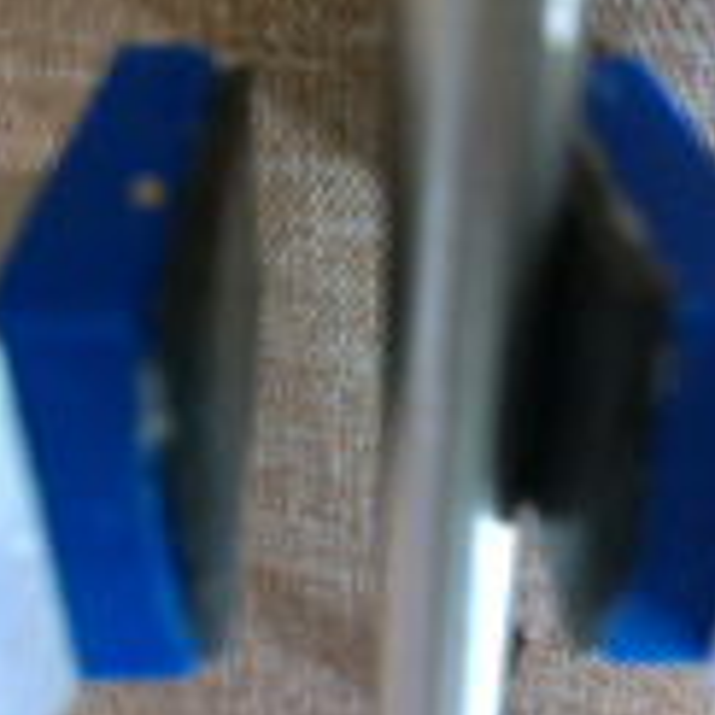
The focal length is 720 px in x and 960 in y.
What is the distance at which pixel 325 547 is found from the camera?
0.351 feet

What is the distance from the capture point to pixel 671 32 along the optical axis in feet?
0.244

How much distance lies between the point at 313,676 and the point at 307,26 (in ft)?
0.248

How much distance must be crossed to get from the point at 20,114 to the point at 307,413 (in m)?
0.046

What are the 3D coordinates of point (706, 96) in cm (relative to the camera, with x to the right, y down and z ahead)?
(3.6, -2.0, 7.5)

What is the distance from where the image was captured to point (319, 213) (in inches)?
3.48

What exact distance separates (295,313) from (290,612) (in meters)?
0.039

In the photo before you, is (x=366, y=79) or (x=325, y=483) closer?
(x=366, y=79)

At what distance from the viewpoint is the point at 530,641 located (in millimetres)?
105

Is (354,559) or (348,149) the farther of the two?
(354,559)

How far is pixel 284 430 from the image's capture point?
0.101m

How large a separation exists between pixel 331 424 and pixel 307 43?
0.038 meters

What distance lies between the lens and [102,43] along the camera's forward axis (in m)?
0.086

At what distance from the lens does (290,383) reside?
3.85 inches

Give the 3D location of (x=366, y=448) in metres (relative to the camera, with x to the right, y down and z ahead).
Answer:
(0.001, 0.009, 0.099)

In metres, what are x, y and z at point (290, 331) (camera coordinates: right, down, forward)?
(-0.009, -0.003, 0.095)

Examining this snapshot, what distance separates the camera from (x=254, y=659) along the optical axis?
0.118m

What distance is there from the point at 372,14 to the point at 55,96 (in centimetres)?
4.0

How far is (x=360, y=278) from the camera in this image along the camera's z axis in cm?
9.0
